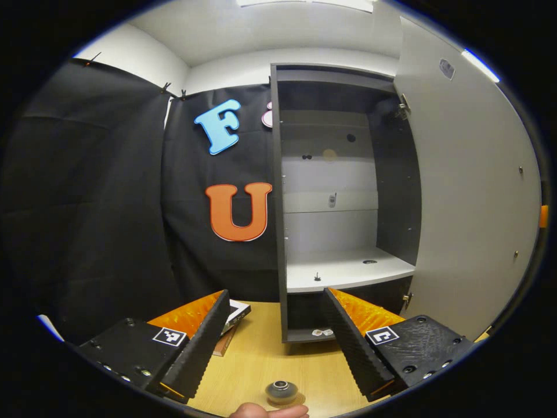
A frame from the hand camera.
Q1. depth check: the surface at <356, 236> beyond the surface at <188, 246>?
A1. No.

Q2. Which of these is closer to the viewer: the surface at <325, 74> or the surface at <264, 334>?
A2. The surface at <325, 74> is closer to the camera.

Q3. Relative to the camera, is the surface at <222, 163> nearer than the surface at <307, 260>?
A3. No.

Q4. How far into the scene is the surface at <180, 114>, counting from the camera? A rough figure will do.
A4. Approximately 32 inches.

